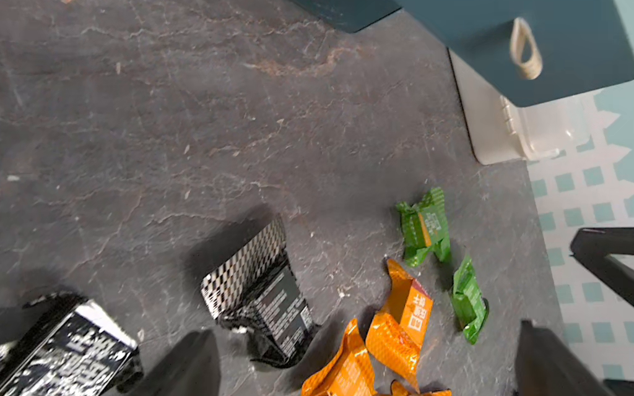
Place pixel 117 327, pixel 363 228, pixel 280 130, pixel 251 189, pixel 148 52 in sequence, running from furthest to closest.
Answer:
pixel 363 228 > pixel 280 130 > pixel 251 189 > pixel 148 52 > pixel 117 327

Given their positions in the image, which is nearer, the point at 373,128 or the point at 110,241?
the point at 110,241

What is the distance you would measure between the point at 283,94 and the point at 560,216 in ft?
2.149

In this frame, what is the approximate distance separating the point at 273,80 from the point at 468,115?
341mm

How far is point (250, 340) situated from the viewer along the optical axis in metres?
0.264

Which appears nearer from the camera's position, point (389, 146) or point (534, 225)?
point (389, 146)

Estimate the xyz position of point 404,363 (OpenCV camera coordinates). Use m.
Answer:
(0.071, 0.119, 0.346)

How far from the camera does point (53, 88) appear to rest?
8.09 inches

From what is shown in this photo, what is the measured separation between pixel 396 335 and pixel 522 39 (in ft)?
0.790

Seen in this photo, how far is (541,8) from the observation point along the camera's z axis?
0.157 meters

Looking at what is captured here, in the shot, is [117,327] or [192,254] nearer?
[117,327]

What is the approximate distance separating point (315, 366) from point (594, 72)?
0.240 meters

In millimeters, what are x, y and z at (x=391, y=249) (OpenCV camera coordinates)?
(68, 40, 376)

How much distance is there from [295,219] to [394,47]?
253 millimetres

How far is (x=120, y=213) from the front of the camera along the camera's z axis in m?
0.220

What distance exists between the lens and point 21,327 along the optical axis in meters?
0.189

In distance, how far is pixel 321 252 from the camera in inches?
12.36

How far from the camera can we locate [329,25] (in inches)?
14.35

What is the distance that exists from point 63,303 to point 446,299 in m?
0.337

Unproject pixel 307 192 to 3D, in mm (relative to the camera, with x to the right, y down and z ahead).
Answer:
(-5, -6, 313)

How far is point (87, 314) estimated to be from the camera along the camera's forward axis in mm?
185

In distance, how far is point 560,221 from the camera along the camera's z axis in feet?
2.448

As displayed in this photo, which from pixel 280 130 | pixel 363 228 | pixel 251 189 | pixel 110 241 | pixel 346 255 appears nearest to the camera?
pixel 110 241
